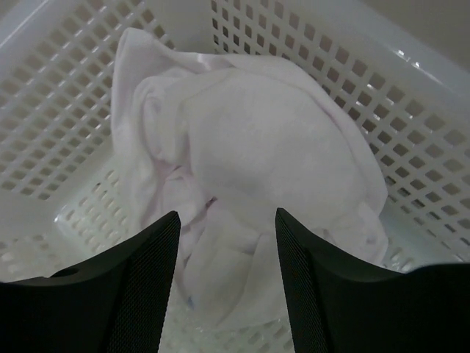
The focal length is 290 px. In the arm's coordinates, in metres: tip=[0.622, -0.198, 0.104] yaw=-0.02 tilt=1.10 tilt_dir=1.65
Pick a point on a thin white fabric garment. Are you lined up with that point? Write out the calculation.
Thin white fabric garment: pixel (225, 139)
Where the gripper would land if it went straight down: (241, 222)
Gap right in the picture ≈ -0.002 m
Gap up in the picture ≈ 0.046 m
Picture right, in the arm's axes = (cos(yaw), sin(yaw)) = (cos(-0.02), sin(-0.02)) = (1.000, -0.020)
Picture up, in the arm's axes = (-sin(yaw), cos(yaw)) = (0.020, 1.000)
Move = gap right × picture right + gap up × picture up = -0.002 × (1.000, -0.020) + 0.046 × (0.020, 1.000) = (-0.001, 0.046) m
Goal = tip + move = (0.622, -0.198) + (-0.001, 0.046) = (0.621, -0.152) m
Length of the move = √((-0.001)² + 0.046²) = 0.046 m
Lined up (within 0.02 m)? 0.046 ≥ 0.02, so no
